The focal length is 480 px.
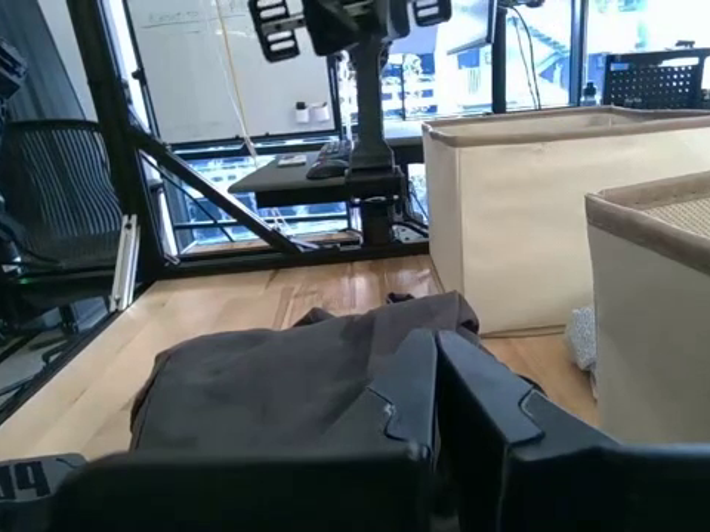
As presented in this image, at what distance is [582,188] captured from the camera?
435 millimetres

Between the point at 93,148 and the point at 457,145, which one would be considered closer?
the point at 457,145

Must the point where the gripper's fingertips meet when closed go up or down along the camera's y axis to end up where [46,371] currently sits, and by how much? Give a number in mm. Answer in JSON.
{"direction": "down", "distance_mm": 96}

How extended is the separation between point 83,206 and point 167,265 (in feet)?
6.262

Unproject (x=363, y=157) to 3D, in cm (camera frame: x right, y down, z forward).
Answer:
(1.4, -16.5, 72.9)

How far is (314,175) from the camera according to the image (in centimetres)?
121.8

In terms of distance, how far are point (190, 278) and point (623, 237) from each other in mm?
735

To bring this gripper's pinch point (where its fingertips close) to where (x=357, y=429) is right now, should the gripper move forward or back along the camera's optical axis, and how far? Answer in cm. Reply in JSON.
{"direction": "back", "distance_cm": 4.5}

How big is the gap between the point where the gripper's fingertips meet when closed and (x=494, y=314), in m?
0.404

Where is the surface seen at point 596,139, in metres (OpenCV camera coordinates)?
(0.220, -0.115, 0.416)

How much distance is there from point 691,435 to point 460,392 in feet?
0.367

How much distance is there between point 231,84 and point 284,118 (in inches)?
16.18

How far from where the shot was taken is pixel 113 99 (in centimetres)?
69.7

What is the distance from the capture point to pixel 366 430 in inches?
2.43

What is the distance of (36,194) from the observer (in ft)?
7.741

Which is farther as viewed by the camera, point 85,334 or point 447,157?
point 85,334

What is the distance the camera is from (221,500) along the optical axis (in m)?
0.036

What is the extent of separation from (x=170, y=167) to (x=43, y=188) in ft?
6.561

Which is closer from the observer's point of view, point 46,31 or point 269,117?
point 46,31

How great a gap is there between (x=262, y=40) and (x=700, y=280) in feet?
1.360

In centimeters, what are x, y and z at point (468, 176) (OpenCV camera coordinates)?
(10.5, -8.3, 43.5)

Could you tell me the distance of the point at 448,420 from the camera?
8.8cm

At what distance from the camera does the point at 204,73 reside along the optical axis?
3.331m

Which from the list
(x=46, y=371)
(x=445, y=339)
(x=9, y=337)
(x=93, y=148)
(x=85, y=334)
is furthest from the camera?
(x=9, y=337)

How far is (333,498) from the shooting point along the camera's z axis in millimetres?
36

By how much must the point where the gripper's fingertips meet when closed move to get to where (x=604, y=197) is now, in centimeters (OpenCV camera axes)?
(7.2, -4.4, 6.0)

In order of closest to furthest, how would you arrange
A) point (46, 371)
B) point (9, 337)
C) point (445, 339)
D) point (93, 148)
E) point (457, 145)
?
point (445, 339)
point (457, 145)
point (46, 371)
point (93, 148)
point (9, 337)
